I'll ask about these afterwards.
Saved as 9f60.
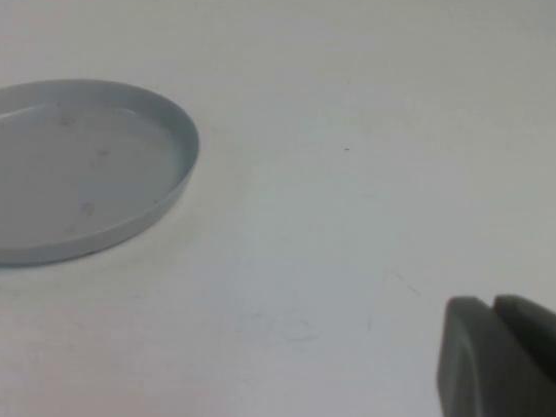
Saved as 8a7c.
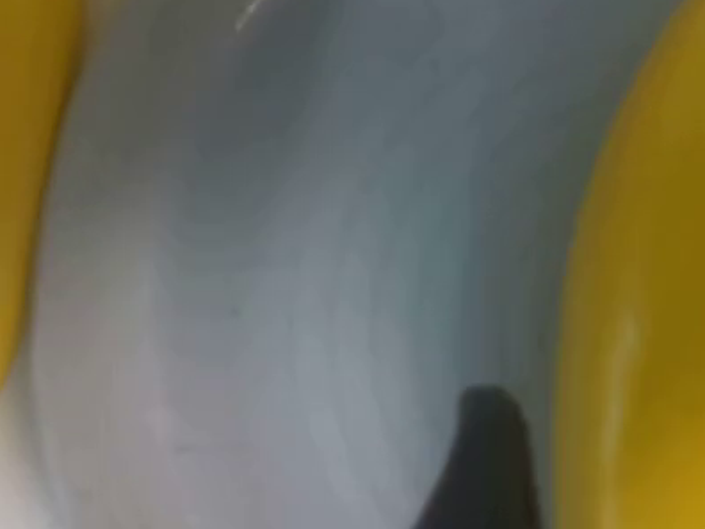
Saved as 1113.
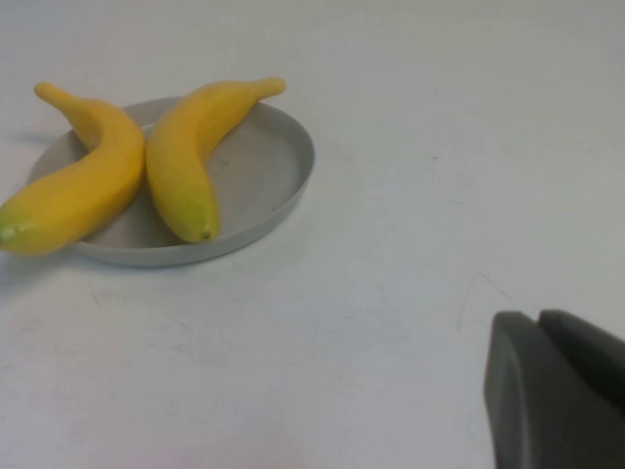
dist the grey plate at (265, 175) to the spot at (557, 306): 14.6 centimetres
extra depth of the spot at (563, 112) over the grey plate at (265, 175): 5.0 centimetres
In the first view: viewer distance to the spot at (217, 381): 25.5 centimetres
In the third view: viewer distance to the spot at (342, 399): 20.4 centimetres
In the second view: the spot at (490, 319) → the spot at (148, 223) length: 5.7 centimetres
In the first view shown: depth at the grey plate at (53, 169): 35.6 centimetres
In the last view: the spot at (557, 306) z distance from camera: 23.4 centimetres
